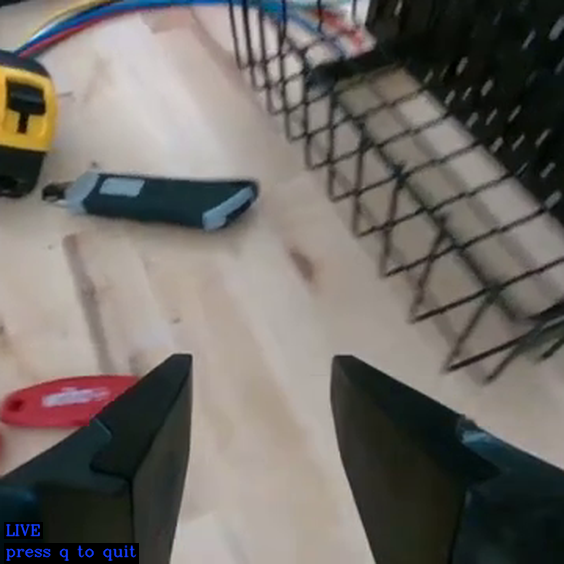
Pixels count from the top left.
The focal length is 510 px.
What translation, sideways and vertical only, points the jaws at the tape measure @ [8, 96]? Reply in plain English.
14.1 cm left and 5.5 cm up, then it's aligned.

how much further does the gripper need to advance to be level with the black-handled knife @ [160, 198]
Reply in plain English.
Approximately 23.2 cm.

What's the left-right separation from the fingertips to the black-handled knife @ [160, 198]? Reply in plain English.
Roughly 4.7 cm left.

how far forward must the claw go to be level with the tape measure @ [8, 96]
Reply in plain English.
24.2 cm.

